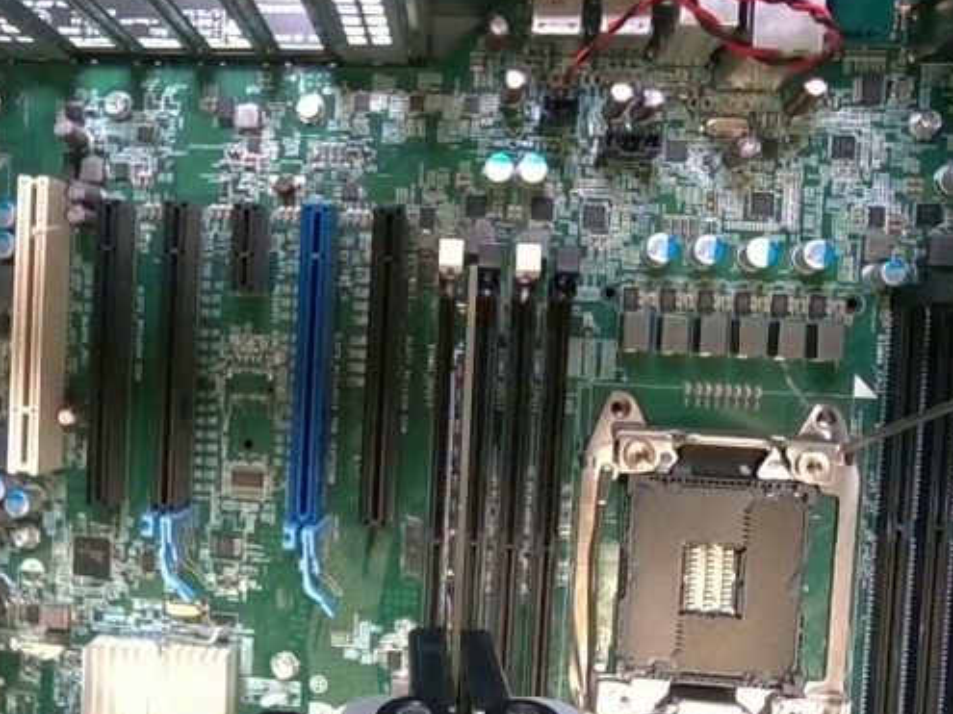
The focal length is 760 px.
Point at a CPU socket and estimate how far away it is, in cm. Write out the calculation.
Location: (721, 551)
Endpoints: (575, 570), (851, 590)
Size in pixels = sqrt((851 - 575)^2 + (590 - 570)^2) = 277 px
Real size ≈ 7.7 cm
Depth = focal length * real size / size in pixels = 760 * 7.7 / 277 = 21.1 cm
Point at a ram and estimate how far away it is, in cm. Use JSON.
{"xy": [464, 455], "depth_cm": 21.5}
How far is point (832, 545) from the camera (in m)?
0.212
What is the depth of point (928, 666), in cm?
20.8
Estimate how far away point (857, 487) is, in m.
0.210
